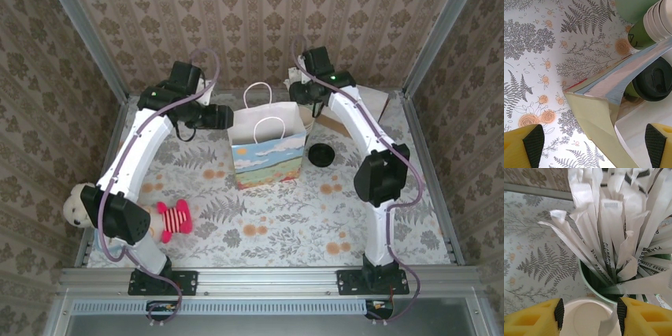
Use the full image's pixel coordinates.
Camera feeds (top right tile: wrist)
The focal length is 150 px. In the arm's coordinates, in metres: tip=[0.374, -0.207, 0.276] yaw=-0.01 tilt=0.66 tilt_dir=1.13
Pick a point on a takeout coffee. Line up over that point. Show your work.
Takeout coffee: at (654, 79)
Spot straight below the gripper: (558, 107)
Offset right in the picture: about 0.156 m
Offset up in the picture: about 0.051 m
Picture right, in the arm's axes = (cos(yaw), sin(yaw)) = (cos(-0.01), sin(-0.01)) = (1.000, -0.010)
Picture up, in the arm's axes = (-sin(yaw), cos(yaw)) = (0.010, 1.000)
Move = offset right * picture right + offset up * picture up = 0.156 * (1.000, -0.010) + 0.051 * (0.010, 1.000) = (0.157, 0.049) m
Target = tip + move = (0.374, -0.207) + (0.157, 0.049) = (0.531, -0.158) m
Distance to move = sqrt(0.157^2 + 0.049^2) = 0.164 m
Lined up before moving (within 0.02 m)? 0.164 >= 0.02, so no
